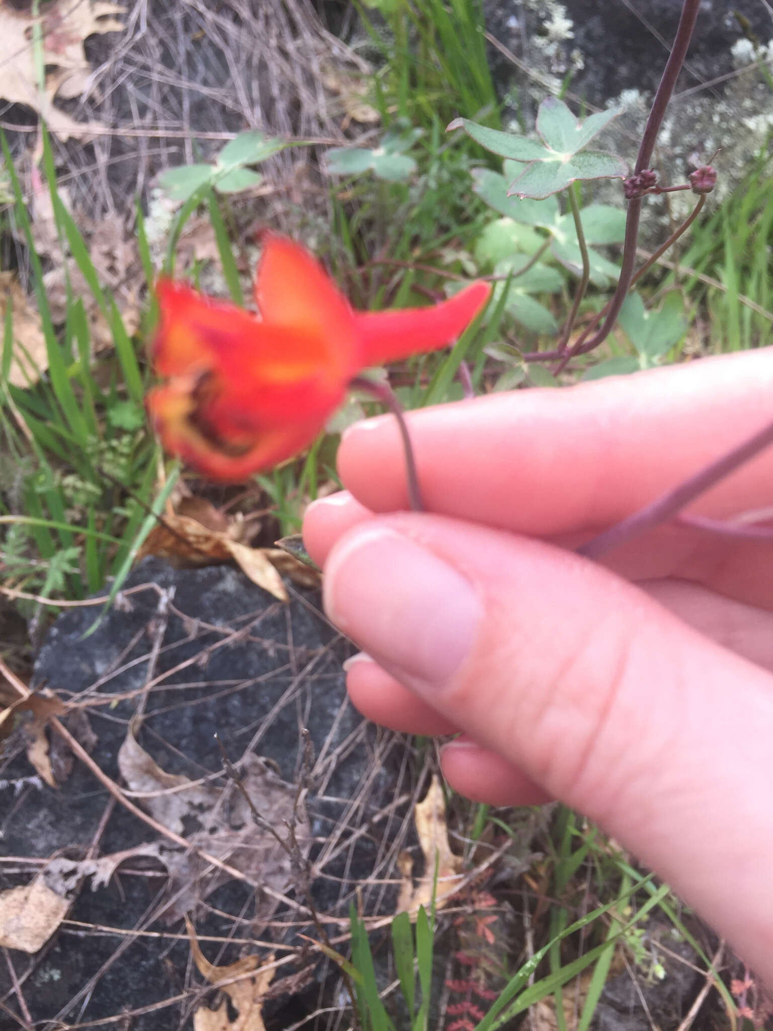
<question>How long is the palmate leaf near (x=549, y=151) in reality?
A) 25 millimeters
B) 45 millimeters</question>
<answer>B)</answer>
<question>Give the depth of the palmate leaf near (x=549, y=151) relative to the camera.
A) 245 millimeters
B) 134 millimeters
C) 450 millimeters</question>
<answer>A)</answer>
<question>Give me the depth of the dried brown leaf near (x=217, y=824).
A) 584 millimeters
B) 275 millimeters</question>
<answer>B)</answer>
